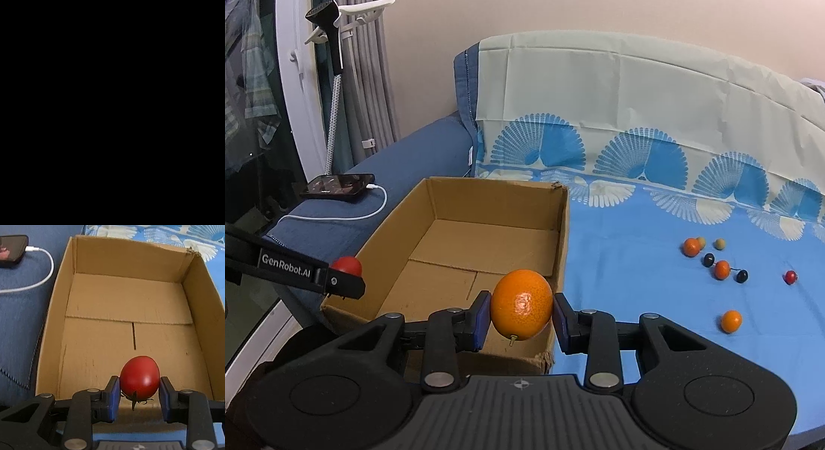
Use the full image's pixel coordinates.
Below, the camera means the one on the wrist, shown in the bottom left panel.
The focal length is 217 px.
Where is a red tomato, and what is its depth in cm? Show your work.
Position in the image: (140, 378)
Opposite edges: (126, 362), (152, 396)
Span in the image = √((152 − 126)² + (396 − 362)²) = 43 px
Physical span ≈ 3.0 cm
Distance from the camera = focal length × physical span ÷ span in the image = 217 × 3.0 ÷ 43 = 15.1 cm
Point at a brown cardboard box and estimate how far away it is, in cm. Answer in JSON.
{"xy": [138, 321], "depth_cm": 44.1}
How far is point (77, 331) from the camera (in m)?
0.396
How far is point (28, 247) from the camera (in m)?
0.304
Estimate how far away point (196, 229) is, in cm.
69.4
